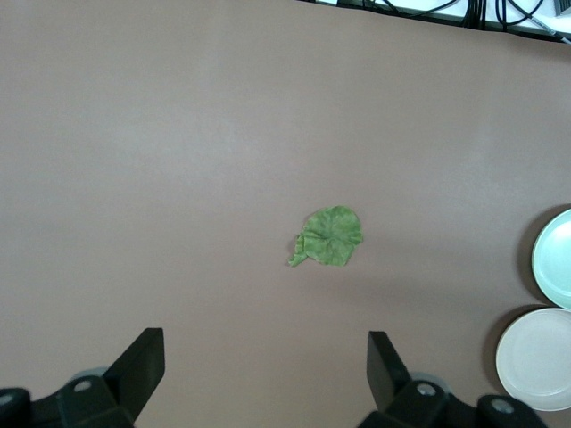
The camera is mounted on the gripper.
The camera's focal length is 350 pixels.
Input: please estimate depth for the point at (194,162)
I need it in cm. A rough figure will do. Leave out the unit.
Output: 65
Input: Depth estimate for the point at (140,300), please. I need it in cm. A rough figure will do. Leave out the unit.
Output: 67
Input: Find the depth of the point at (420,160). I need it in cm. A rough figure will do. Leave out the unit.
Output: 64
Input: What's the depth to the point at (103,384) (cm)? A rough figure will do. Leave out the unit.
Output: 11
